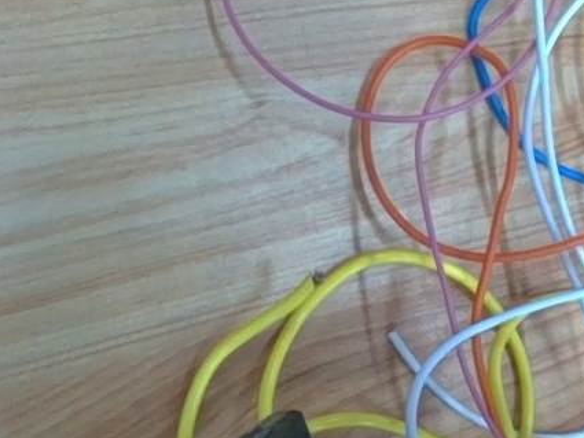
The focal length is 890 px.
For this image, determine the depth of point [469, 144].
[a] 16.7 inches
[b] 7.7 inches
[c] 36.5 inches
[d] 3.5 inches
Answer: b
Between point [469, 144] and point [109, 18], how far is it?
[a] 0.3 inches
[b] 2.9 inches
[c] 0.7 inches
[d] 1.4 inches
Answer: b
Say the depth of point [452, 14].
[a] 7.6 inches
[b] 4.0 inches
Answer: a
